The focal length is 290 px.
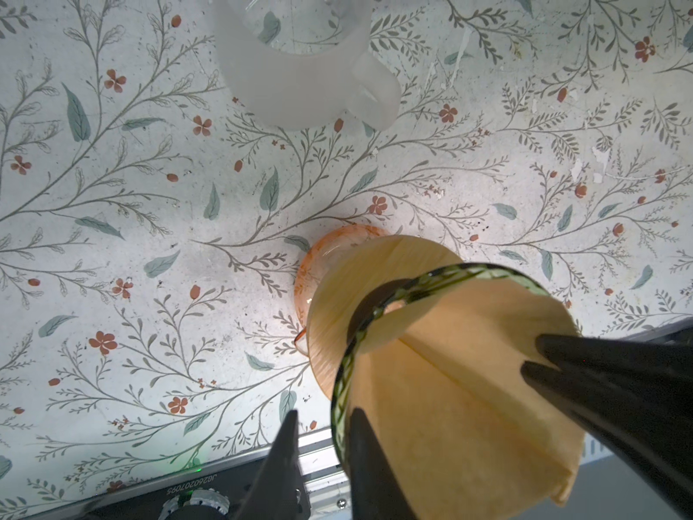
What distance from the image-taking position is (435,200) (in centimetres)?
25.6

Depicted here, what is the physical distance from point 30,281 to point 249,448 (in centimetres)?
22.0

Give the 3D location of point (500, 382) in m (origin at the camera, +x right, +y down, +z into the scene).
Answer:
(0.066, 0.050, 0.132)

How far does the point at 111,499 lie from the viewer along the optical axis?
0.807 ft

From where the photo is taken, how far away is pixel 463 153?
0.834 feet

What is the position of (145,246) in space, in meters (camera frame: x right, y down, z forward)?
(-0.157, -0.010, 0.215)

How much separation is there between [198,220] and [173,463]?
0.679 feet

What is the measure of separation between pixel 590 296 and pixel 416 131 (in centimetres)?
23.2

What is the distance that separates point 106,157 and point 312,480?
31.6 cm

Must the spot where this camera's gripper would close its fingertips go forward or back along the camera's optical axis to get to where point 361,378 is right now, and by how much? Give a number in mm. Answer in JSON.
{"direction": "forward", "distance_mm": 52}

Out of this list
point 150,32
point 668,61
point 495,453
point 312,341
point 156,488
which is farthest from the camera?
point 668,61

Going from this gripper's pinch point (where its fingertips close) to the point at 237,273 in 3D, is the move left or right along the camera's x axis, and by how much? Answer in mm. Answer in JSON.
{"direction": "left", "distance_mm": 82}

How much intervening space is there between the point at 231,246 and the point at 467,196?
0.668 ft

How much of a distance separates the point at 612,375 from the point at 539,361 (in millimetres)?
21

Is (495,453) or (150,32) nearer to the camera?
(495,453)

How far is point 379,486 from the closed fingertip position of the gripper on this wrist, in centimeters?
3.3

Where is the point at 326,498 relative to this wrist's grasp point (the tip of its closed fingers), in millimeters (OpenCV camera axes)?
(-12, 169, 193)

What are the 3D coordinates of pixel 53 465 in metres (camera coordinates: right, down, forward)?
(-0.252, 0.165, 0.230)

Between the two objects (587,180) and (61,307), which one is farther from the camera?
(587,180)

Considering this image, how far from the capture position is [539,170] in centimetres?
27.1

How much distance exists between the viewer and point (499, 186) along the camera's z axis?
0.872ft

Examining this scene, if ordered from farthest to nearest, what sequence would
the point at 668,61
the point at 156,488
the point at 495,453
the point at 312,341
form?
the point at 668,61
the point at 156,488
the point at 312,341
the point at 495,453

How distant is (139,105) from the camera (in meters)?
0.198

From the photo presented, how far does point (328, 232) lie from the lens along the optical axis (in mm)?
243

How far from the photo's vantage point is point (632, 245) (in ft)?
1.000

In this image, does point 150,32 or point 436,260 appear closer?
point 436,260

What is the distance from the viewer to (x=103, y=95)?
193mm
